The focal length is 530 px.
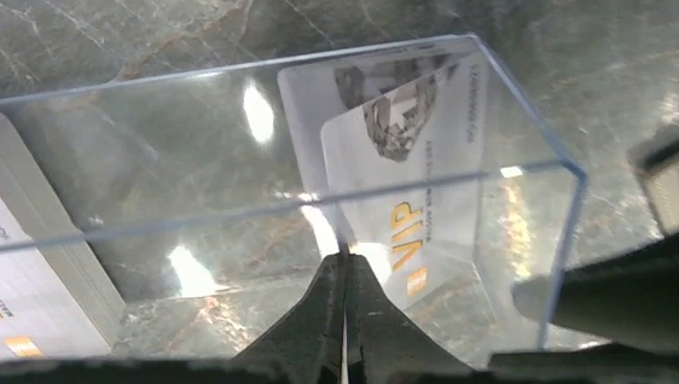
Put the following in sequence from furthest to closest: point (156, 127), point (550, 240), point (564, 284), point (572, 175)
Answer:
point (550, 240)
point (572, 175)
point (156, 127)
point (564, 284)

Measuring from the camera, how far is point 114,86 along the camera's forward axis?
14.7cm

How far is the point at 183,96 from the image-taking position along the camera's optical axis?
15.1 cm

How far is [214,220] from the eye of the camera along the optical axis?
7.14 inches

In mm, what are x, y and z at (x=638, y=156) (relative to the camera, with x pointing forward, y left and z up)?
(178, -104, 12)

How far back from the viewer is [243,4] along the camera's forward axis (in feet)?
0.444

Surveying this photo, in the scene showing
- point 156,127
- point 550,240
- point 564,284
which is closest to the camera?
point 564,284

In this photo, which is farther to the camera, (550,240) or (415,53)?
(550,240)

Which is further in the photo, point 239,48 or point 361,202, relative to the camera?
point 361,202

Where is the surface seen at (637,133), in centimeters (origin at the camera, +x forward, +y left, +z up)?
(17.2, -10.0, 2.0)

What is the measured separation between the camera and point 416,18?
14.1cm

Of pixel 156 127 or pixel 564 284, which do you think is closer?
pixel 564 284

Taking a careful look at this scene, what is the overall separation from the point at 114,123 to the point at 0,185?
0.034m

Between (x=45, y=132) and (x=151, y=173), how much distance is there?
0.031m

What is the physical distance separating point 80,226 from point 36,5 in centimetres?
7.5

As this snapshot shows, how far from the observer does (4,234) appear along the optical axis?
15.3 centimetres

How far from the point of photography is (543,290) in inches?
5.57

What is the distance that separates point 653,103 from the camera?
164mm

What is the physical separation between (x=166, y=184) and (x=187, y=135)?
0.82 inches

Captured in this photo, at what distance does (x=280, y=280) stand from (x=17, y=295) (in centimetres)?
8.8

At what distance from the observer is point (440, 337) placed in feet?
0.777

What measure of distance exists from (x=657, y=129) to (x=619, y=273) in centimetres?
7.9

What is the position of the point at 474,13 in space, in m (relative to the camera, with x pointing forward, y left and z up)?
(0.141, -0.037, 0.048)
